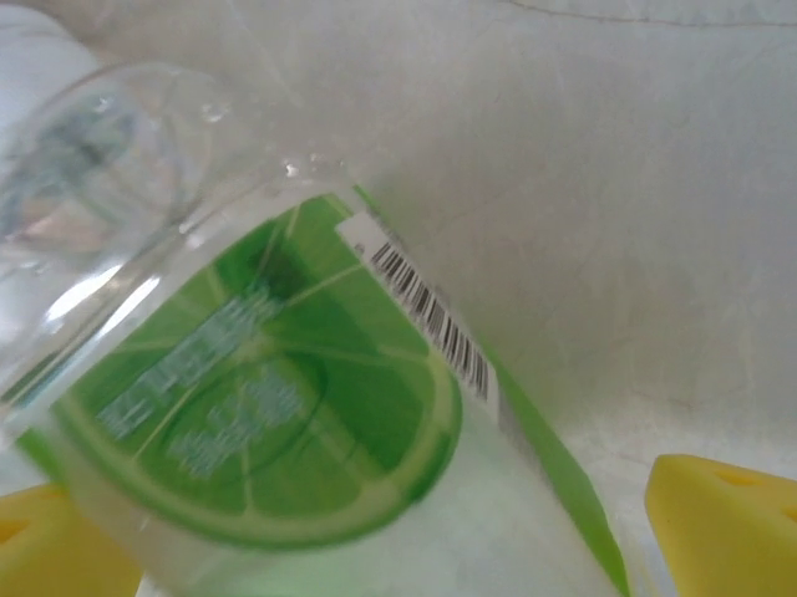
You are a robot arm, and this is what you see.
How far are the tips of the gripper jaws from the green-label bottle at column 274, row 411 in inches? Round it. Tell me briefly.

roughly 2 in

